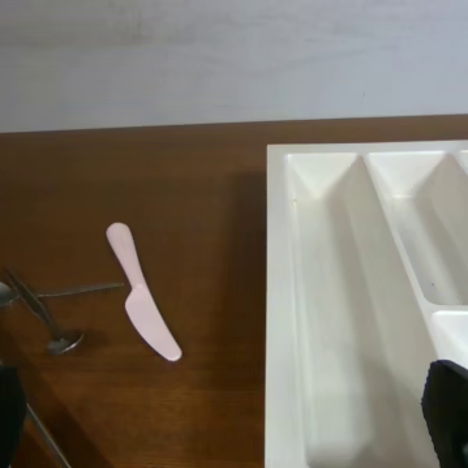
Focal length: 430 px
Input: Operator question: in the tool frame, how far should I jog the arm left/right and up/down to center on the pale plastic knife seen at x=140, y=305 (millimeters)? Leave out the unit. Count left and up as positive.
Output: [68, -120]
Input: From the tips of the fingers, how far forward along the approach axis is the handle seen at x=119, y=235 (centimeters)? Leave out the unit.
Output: 29.0
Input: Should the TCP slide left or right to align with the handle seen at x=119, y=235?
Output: left
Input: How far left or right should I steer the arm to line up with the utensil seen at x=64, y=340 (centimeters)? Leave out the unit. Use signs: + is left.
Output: 11.7
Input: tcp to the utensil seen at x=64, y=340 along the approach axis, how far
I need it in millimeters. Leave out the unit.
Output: 168
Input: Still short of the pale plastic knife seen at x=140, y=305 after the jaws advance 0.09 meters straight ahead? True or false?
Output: True
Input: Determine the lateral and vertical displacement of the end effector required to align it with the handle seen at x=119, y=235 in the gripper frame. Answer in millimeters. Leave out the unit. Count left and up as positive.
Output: [103, -104]
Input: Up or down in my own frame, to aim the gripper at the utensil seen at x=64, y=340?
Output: down
